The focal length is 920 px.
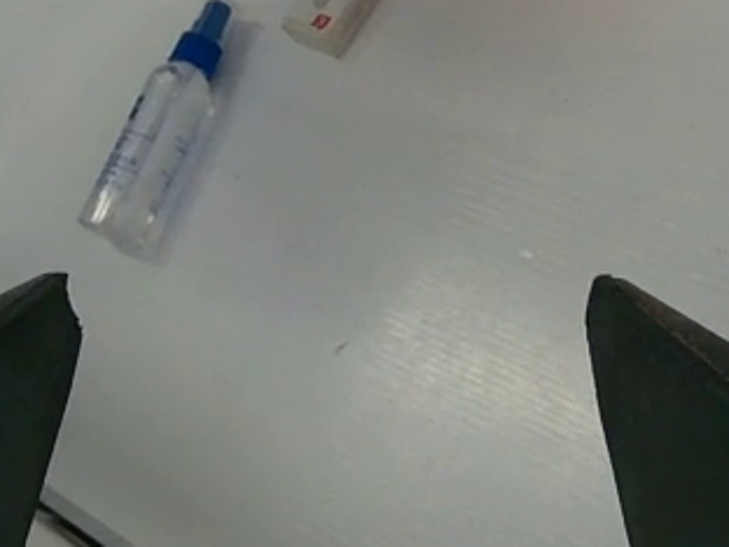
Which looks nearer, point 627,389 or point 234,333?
point 627,389

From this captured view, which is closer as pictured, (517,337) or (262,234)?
(517,337)

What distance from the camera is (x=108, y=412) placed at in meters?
0.415

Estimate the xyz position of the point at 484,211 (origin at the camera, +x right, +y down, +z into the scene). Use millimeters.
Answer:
(49, -25, 370)

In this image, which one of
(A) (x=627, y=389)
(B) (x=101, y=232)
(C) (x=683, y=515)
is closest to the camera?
(C) (x=683, y=515)

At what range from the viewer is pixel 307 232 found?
402 mm

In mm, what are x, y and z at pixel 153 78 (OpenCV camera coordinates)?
(-102, -94, 434)

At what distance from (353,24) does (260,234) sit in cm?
10.8

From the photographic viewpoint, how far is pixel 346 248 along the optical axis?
39.2 cm

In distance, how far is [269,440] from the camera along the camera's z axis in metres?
0.377

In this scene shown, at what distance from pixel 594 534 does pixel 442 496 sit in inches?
2.18

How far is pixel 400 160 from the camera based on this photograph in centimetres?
39.4

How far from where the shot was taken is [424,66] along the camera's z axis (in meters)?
0.405

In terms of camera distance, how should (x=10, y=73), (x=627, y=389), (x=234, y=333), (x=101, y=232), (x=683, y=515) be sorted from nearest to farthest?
(x=683, y=515) < (x=627, y=389) < (x=234, y=333) < (x=101, y=232) < (x=10, y=73)

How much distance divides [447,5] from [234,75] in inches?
4.40

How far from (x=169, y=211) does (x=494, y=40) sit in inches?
6.75

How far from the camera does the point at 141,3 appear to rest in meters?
0.494

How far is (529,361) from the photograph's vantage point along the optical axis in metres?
0.344

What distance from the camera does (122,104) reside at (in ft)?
1.557

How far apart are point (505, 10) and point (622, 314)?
0.964ft

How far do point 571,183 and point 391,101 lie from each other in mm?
94

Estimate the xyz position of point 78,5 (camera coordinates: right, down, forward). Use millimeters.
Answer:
(-165, -154, 515)

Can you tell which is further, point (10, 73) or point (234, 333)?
point (10, 73)
